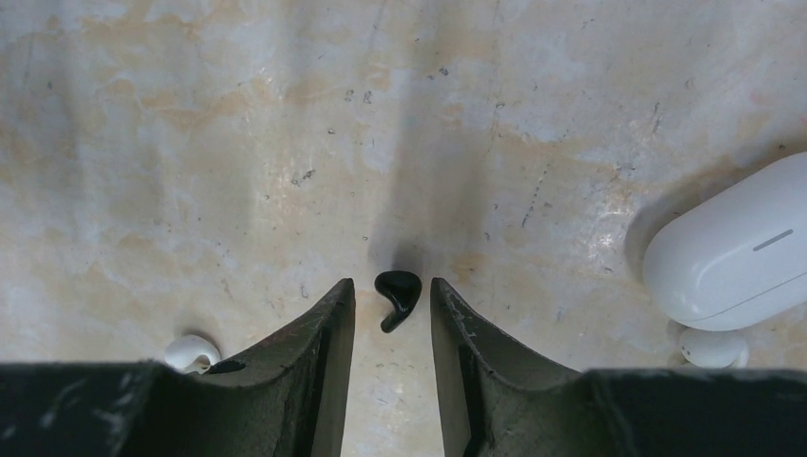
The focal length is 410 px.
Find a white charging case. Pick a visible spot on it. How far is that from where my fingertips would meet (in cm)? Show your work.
Where the fingertips would meet: at (392, 288), depth ≈ 14.9 cm
White charging case: at (727, 254), depth ≈ 11.7 cm
Ahead = object depth - fingertip depth = 11.7 - 14.9 = -3.2 cm
Right of the fingertips ≈ 9.7 cm
Down from the fingertips ≈ -1.4 cm
Total distance = sqrt(ahead^2 + right^2 + down^2) = sqrt((-3.2)^2 + 9.7^2 + (-1.4)^2) = 10.3 cm
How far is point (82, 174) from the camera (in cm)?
18.7
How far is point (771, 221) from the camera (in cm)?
11.3
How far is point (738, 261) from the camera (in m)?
0.12
